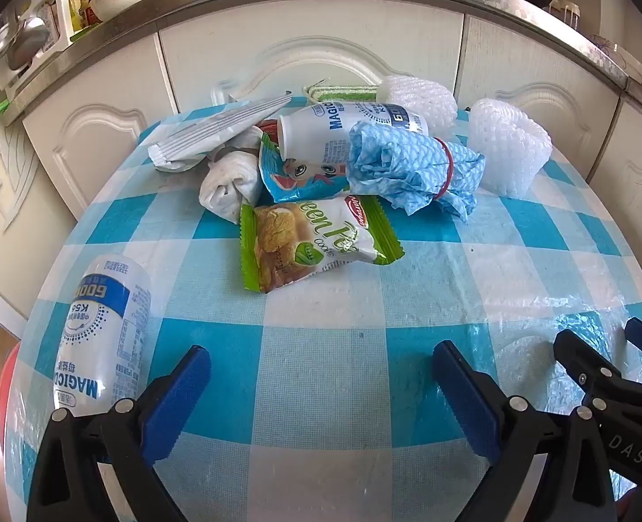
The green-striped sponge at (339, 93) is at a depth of 24.1 cm.
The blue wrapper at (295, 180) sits 16.0 cm from the camera.
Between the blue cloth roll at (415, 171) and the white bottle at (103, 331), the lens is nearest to the white bottle.
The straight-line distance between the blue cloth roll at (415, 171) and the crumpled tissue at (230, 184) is 9.9 cm.
